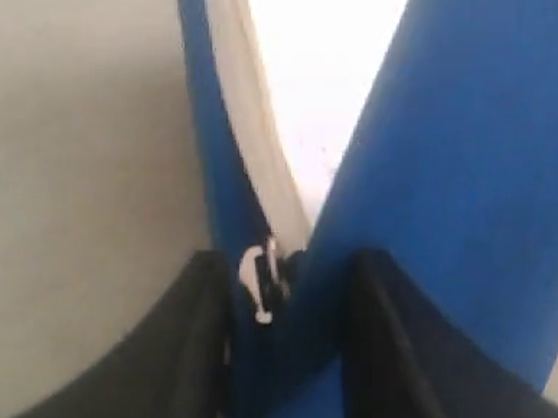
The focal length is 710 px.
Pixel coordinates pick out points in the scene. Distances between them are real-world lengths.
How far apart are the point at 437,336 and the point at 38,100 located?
0.148 metres

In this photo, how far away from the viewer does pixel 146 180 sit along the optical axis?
0.212m

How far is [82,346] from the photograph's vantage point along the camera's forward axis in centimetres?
18.7

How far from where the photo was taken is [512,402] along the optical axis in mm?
76

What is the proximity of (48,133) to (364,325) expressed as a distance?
129mm

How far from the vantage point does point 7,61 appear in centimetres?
20.0

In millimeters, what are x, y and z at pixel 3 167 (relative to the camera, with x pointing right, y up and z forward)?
(-72, 11, 190)

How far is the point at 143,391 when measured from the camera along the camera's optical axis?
7.6 cm

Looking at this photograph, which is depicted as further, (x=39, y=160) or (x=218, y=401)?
(x=39, y=160)

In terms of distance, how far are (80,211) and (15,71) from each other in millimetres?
44

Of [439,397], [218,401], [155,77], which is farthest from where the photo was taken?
[155,77]

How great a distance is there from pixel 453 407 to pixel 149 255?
0.465 ft

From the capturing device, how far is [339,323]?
128 millimetres

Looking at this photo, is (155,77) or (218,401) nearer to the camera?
(218,401)

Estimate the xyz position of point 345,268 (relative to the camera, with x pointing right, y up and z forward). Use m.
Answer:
(0.012, -0.010, 0.125)

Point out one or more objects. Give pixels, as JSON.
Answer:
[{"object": "binder", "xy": [519, 94]}]

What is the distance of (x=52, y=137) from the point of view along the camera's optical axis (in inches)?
7.87

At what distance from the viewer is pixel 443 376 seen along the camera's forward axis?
8.1 cm
